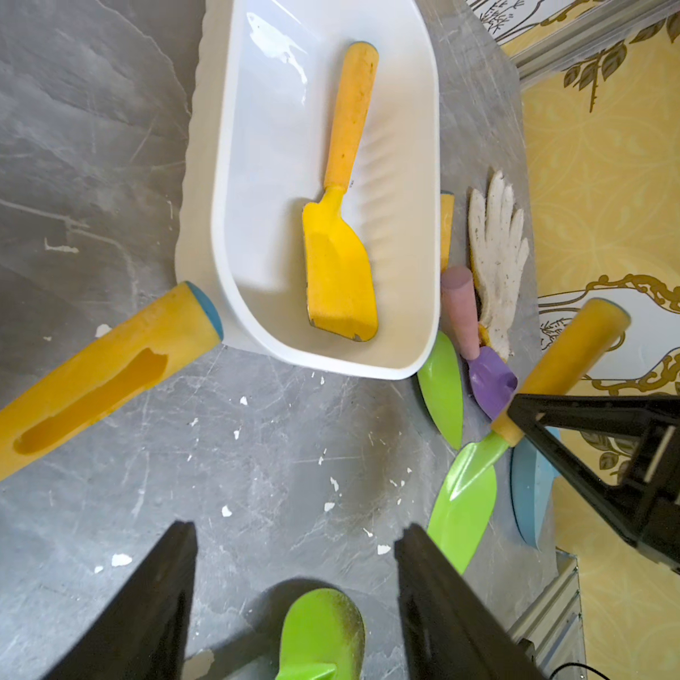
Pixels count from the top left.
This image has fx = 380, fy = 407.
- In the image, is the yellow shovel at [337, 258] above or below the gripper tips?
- In the image, the yellow shovel at [337, 258] is above the gripper tips.
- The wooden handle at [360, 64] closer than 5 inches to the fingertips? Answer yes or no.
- no
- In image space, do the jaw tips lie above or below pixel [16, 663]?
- In the picture, the jaw tips are above pixel [16, 663].
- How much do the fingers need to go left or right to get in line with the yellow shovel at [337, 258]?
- It's 1.3 inches right.
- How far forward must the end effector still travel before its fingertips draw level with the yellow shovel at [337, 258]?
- It's 7.4 inches.
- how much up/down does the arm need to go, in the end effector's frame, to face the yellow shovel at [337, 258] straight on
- You need 0.5 inches up.
